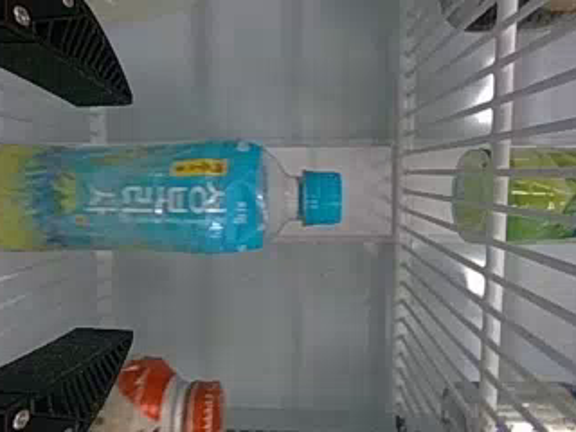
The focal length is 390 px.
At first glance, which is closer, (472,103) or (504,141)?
(504,141)

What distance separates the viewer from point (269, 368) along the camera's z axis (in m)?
0.40

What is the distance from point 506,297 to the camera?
393mm

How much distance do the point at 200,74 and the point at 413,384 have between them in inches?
13.31

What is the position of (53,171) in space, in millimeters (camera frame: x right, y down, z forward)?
(-126, -24, 204)

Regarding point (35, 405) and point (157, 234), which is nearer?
point (35, 405)

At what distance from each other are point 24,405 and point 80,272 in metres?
0.29

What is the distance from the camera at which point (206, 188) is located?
197 mm

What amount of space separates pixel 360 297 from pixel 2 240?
305 mm

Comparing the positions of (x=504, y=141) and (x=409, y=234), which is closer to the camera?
(x=504, y=141)

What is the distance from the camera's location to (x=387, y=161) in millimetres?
366

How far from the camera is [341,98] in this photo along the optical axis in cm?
37.3

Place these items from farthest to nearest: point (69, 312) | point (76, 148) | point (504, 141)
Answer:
1. point (69, 312)
2. point (76, 148)
3. point (504, 141)

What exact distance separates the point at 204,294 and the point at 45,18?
1.019 ft

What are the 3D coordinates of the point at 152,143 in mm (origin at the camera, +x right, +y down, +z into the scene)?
(-133, -71, 377)

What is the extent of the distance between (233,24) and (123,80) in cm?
23.5

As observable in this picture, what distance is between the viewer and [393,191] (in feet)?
1.20

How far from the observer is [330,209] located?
0.21m

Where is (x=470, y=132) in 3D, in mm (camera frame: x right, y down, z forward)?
(172, -79, 373)

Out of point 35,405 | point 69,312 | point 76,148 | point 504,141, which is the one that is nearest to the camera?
point 35,405

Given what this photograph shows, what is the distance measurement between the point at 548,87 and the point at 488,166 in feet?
0.20

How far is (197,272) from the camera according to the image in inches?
15.44

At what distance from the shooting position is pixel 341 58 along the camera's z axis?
36.9cm
